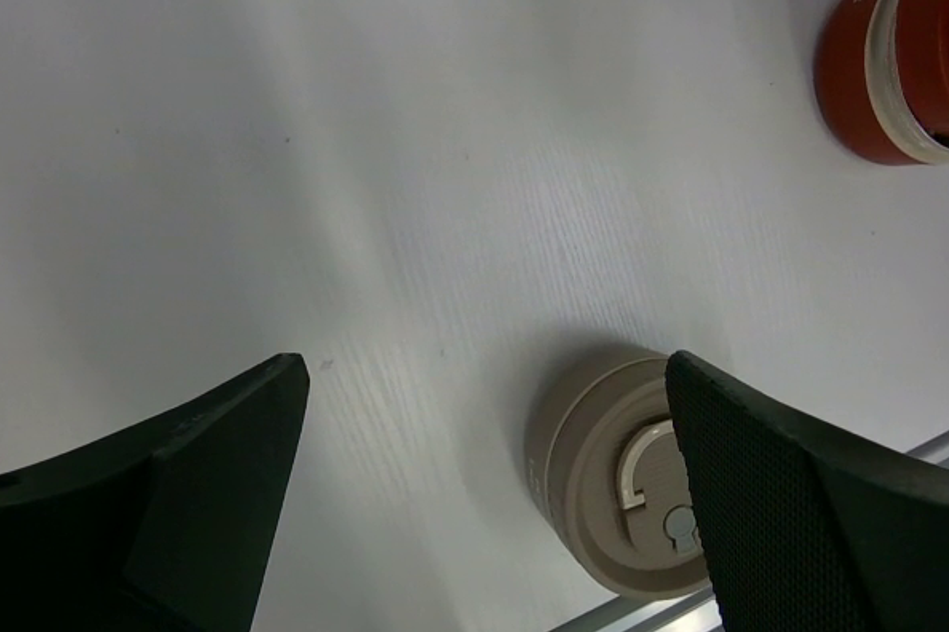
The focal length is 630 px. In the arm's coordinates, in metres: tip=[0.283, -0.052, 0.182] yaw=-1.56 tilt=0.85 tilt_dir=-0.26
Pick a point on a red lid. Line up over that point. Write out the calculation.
Red lid: at (938, 27)
Where the gripper would land: (389, 307)
Offset right in the picture ≈ 0.249 m
Offset up in the picture ≈ 0.131 m
Picture right, in the arm's axes = (cos(yaw), sin(yaw)) = (cos(-1.56), sin(-1.56)) = (0.011, -1.000)
Picture up, in the arm's axes = (-sin(yaw), cos(yaw)) = (1.000, 0.011)
Move = offset right × picture right + offset up × picture up = 0.249 × (0.011, -1.000) + 0.131 × (1.000, 0.011) = (0.134, -0.248) m
Target = tip + move = (0.283, -0.052) + (0.134, -0.248) = (0.417, -0.300) m
Length of the move = √(0.134² + (-0.248)²) = 0.282 m
Lined up to begin with (within 0.02 m)? 0.282 ≥ 0.02, so no
